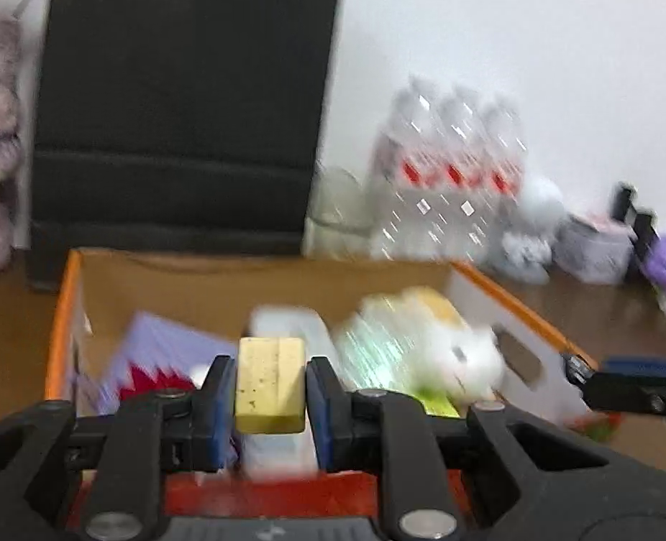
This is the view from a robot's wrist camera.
* **farther from viewpoint the spot at pixel (578,412) vs the spot at pixel (586,460):** the spot at pixel (578,412)
* **the spot at pixel (182,274) camera distance:** 40.0 cm
* **lens-to-spot at pixel (655,271) distance:** 66.4 cm
* **lens-to-spot at pixel (275,118) distance:** 45.9 cm
* **camera proximity the spot at pixel (584,215) vs the spot at pixel (119,207):** the spot at pixel (119,207)
* **the spot at pixel (578,412) / the spot at pixel (275,118) distance:** 34.4 cm
